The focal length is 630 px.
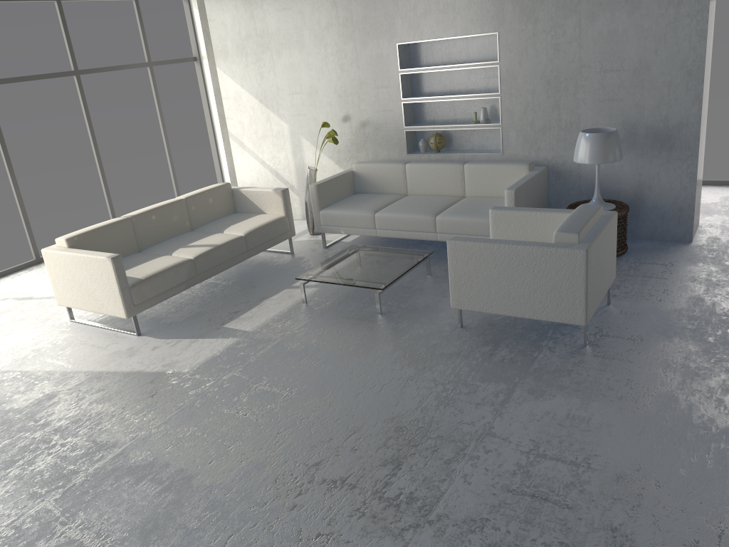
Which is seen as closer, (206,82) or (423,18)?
(423,18)

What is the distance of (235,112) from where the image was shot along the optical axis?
6.81 metres

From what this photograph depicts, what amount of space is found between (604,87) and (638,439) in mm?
3056

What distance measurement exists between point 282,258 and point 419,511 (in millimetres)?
3476

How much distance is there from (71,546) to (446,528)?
1.47 meters

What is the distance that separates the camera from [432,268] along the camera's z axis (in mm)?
4948

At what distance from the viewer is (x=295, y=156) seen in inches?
260

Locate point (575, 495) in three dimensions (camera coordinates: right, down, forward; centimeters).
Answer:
(82, 86, 244)

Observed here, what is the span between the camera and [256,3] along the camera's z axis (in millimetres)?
6184

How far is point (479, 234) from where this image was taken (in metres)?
4.86

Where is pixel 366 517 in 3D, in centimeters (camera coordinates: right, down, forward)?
(1, 95, 245)

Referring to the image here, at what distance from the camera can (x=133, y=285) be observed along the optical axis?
4.26m

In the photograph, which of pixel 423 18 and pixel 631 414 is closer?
pixel 631 414

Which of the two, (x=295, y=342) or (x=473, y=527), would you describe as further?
(x=295, y=342)

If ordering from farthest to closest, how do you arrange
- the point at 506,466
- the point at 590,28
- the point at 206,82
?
the point at 206,82, the point at 590,28, the point at 506,466

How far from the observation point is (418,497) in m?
2.53

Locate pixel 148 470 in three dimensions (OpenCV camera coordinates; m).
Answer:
(-0.99, 0.90, 2.89)

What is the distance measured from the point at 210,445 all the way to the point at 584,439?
1.72 metres

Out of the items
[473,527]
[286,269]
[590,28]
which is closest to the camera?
[473,527]

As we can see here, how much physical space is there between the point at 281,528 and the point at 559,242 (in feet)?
6.69

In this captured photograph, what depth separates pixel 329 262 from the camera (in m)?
4.78

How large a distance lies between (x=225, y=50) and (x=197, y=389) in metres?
4.28

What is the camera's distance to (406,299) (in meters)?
4.43
